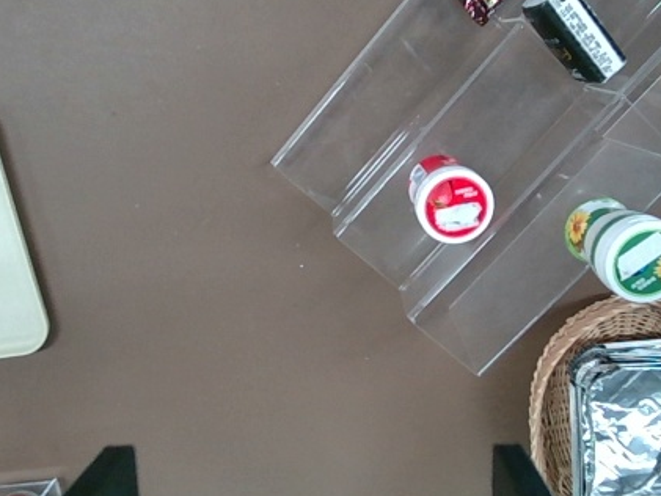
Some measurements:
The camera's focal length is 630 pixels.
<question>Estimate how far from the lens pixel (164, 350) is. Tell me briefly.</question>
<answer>Pixel (164, 350) appears at a camera distance of 26in.</answer>
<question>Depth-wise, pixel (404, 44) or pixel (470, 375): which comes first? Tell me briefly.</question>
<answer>Comparing how far pixel (404, 44) and pixel (470, 375) are from the camera, the nearer is pixel (404, 44).</answer>
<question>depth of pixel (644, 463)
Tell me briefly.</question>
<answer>Along the camera's viewing axis, pixel (644, 463) is 24in out.</answer>
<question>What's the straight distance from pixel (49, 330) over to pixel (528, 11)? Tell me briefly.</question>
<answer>The distance from pixel (49, 330) to pixel (528, 11) is 21in.</answer>
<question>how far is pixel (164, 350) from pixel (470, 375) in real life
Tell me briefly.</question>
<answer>Measured in 3D, the distance from pixel (470, 375) to pixel (164, 350) is 13in.</answer>
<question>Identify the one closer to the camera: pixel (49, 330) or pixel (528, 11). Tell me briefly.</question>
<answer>From the camera's viewpoint, the closer of pixel (49, 330) and pixel (528, 11) is pixel (528, 11).</answer>
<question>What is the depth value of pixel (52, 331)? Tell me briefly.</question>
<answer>Pixel (52, 331) has a depth from the camera of 26in.</answer>
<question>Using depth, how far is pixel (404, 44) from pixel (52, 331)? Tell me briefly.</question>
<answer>A straight line from pixel (404, 44) to pixel (52, 331) would be 18in long.</answer>
